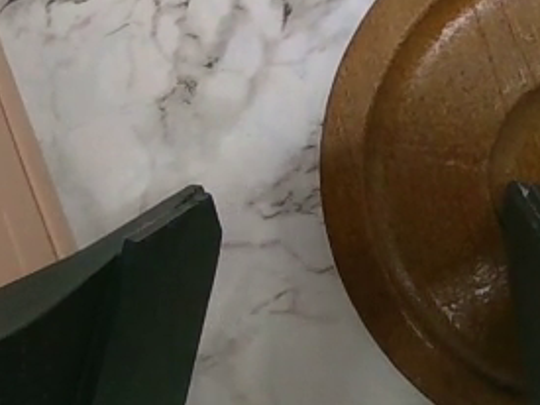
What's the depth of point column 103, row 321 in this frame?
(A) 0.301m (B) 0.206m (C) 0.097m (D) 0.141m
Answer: (C)
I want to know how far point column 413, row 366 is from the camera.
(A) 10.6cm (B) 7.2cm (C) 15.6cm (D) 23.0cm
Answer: (C)
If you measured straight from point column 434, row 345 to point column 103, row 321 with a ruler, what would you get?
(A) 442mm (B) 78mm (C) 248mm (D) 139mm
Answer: (B)
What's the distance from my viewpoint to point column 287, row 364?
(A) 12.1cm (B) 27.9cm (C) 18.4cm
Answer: (C)
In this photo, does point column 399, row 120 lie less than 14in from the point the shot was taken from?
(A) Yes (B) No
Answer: (A)
